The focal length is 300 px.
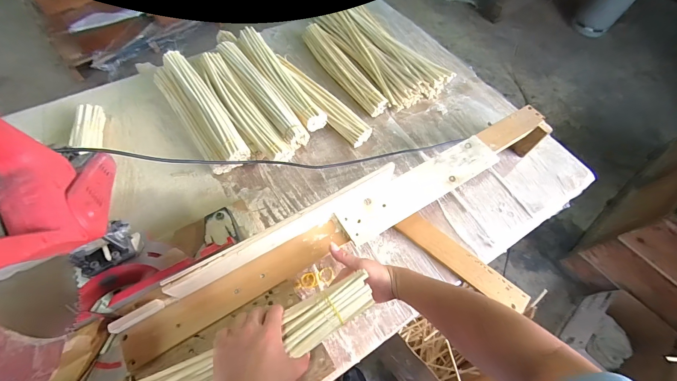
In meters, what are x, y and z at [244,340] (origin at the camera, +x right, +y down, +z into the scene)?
(-0.114, 0.181, 0.362)

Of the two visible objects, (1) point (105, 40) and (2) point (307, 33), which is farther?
(1) point (105, 40)

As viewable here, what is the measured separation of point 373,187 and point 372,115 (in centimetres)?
32.8

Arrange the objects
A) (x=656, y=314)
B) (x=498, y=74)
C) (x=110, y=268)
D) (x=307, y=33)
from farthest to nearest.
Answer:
(x=498, y=74), (x=656, y=314), (x=307, y=33), (x=110, y=268)

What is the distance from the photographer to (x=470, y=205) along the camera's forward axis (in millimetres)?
730

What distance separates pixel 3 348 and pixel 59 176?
168mm

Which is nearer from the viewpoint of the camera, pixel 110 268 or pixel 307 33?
pixel 110 268

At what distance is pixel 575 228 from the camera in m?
1.593

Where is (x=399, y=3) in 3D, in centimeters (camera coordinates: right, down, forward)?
(43.3, -132.1, 211.9)

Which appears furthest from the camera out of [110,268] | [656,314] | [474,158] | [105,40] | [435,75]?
[105,40]

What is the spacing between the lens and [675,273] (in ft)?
3.389

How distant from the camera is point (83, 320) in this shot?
39.8 centimetres

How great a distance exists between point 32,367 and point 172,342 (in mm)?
200

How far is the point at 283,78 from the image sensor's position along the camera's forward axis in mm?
782

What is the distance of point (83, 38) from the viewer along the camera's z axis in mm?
1674

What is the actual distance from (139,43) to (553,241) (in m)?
2.651

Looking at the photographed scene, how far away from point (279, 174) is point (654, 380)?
5.108 feet

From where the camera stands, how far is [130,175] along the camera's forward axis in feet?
2.403

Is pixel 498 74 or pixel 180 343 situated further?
pixel 498 74

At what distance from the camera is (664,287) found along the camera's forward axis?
1.080 meters

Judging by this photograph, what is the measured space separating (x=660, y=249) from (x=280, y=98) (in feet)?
4.490

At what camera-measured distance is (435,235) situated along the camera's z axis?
0.692 m

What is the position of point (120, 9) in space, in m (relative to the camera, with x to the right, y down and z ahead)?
(-1.264, -1.048, 1.738)
